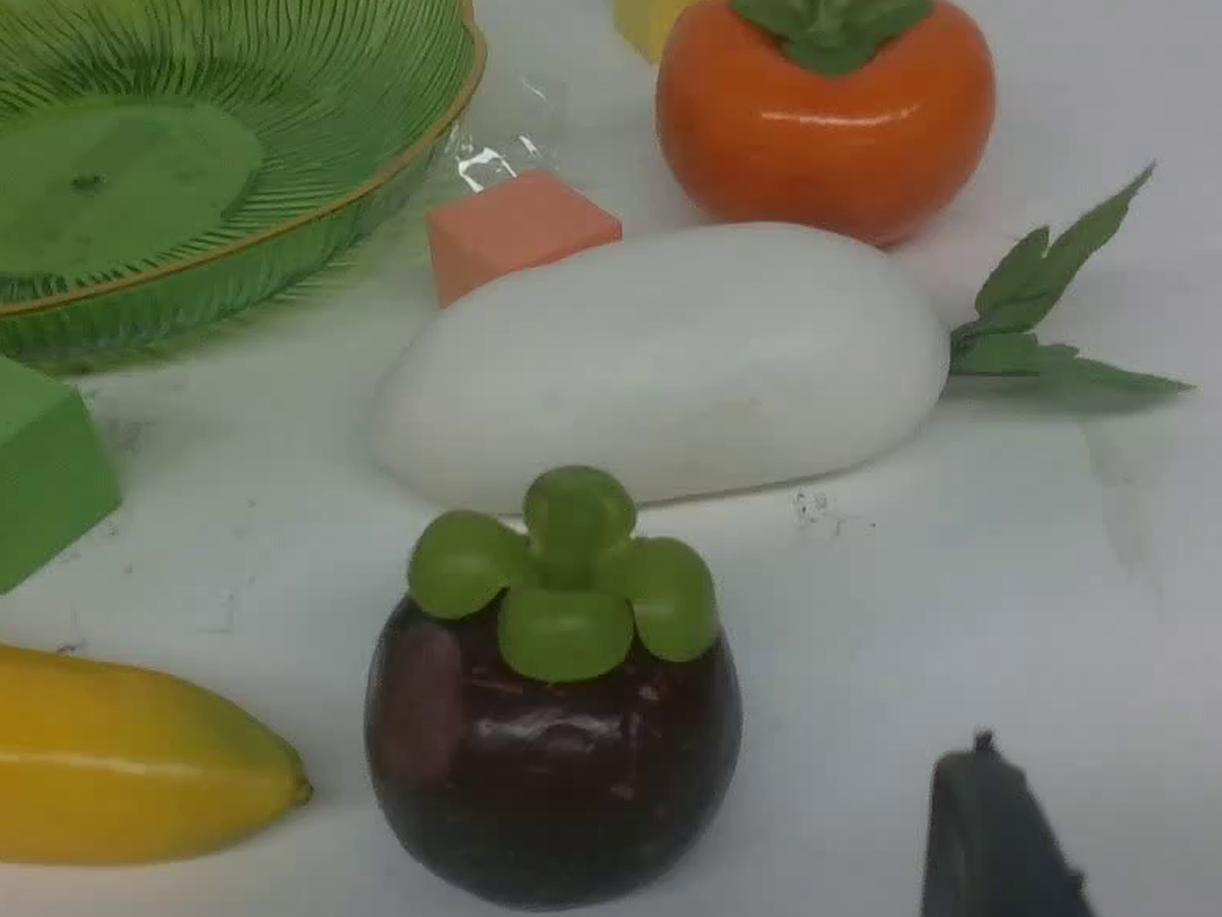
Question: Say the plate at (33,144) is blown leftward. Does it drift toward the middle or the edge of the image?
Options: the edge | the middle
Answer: the edge

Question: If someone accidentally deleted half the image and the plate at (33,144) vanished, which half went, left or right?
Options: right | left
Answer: left

